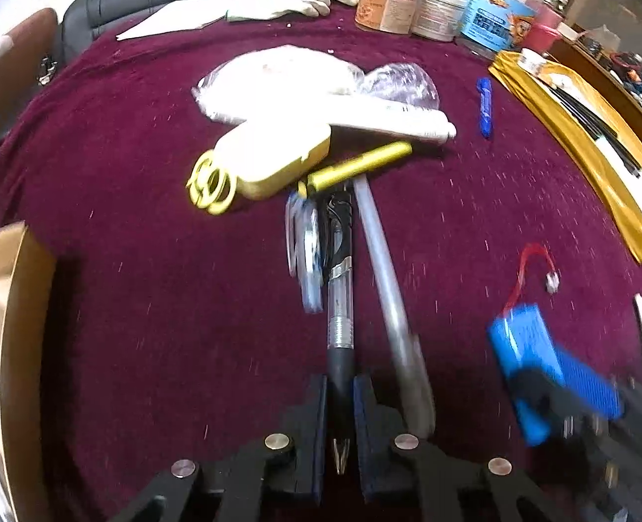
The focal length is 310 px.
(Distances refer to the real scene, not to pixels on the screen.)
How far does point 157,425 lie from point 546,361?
18.8 centimetres

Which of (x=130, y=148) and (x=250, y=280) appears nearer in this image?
(x=250, y=280)

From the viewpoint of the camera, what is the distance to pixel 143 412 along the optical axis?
0.350 ft

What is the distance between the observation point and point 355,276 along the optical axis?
0.15 meters

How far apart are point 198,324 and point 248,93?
160mm

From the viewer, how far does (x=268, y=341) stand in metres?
0.13

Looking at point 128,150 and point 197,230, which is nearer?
point 197,230

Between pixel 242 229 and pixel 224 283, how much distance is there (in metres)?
0.03

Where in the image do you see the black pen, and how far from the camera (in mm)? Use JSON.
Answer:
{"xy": [341, 308], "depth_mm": 132}

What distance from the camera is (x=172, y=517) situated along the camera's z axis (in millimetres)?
42

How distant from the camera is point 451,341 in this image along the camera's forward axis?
0.448ft

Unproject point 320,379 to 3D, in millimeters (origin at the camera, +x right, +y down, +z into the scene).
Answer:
(0, 44, 108)

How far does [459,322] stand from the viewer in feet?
0.47

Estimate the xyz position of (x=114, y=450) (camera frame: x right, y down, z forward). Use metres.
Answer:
(-0.098, 0.082, 0.095)

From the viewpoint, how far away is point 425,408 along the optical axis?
4.58 inches

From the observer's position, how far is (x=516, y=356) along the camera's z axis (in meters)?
0.12

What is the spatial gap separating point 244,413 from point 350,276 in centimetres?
7.8

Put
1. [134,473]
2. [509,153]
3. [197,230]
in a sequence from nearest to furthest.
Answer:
1. [134,473]
2. [197,230]
3. [509,153]
